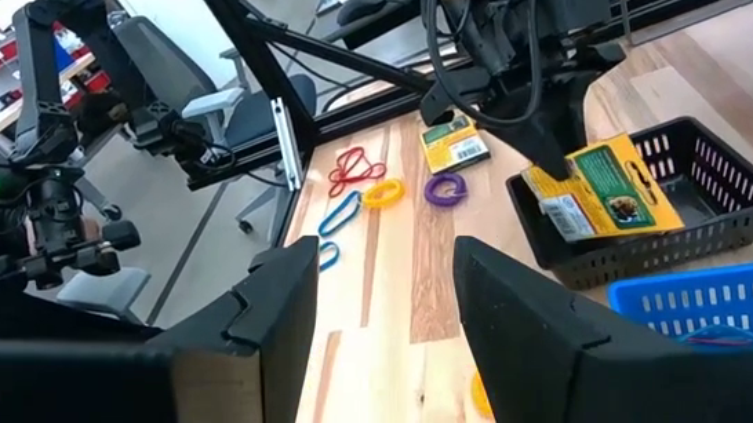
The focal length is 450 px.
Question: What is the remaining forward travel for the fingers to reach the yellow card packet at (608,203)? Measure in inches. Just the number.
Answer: 8

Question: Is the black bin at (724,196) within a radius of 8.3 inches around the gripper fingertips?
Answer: No.

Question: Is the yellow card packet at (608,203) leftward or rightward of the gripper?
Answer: right

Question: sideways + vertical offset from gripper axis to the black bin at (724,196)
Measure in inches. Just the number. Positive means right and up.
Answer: 11, -3

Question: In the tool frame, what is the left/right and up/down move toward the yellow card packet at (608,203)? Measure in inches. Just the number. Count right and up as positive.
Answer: 7, -3

